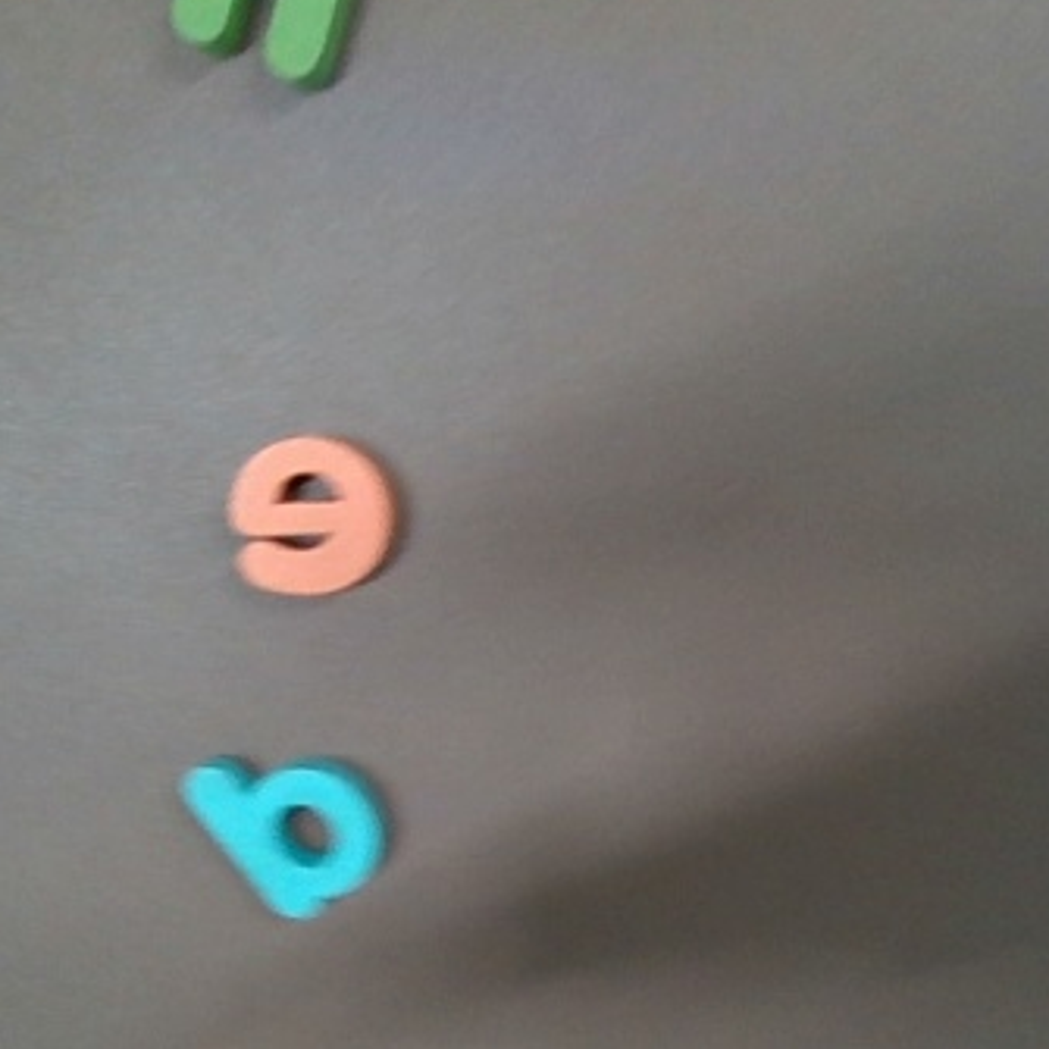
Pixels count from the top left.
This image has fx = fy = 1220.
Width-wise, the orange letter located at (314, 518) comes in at 28 mm.
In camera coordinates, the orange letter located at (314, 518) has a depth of 197 mm.
